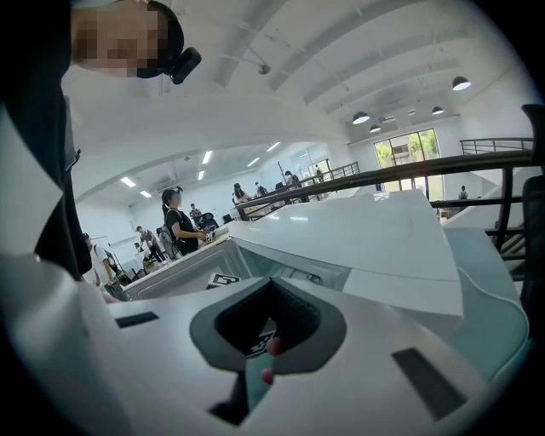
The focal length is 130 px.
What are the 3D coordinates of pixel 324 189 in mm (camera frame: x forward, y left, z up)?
(899, -381, 189)

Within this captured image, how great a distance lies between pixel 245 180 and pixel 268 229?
497.3 centimetres

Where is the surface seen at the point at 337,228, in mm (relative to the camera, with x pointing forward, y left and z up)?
(197, -107, -22)

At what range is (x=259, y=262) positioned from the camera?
41.8 cm

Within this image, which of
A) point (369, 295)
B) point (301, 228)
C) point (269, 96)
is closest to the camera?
point (369, 295)

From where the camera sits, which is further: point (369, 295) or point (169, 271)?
point (169, 271)

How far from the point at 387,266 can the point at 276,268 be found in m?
0.414

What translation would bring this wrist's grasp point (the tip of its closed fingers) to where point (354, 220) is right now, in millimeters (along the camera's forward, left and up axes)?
(96, -151, 44)

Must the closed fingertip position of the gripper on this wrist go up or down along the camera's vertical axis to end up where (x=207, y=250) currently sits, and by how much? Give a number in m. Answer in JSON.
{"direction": "down", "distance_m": 0.047}

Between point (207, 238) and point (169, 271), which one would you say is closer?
point (169, 271)

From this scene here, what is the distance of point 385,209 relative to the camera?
0.189 meters

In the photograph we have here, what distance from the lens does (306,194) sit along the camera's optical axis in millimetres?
1049

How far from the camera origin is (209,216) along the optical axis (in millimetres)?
2403

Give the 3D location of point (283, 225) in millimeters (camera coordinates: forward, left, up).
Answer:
(308, -29, -24)

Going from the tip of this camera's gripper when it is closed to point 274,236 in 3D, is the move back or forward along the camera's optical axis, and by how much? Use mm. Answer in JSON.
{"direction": "forward", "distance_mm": 156}

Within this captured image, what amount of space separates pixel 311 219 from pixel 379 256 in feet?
0.596

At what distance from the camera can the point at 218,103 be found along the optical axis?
2.100 meters

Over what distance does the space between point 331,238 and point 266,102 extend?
4.063 metres

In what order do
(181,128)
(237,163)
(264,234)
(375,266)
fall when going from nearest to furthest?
(375,266) → (264,234) → (181,128) → (237,163)

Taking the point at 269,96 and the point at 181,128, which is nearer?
the point at 181,128

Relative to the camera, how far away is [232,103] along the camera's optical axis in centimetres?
229.4

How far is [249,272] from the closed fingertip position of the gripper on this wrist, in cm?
32.3

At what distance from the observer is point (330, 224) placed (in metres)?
0.223

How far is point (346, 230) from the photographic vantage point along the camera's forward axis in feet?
0.595

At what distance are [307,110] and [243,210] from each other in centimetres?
437.1

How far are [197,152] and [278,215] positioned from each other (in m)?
2.478

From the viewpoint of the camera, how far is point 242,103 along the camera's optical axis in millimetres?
2426
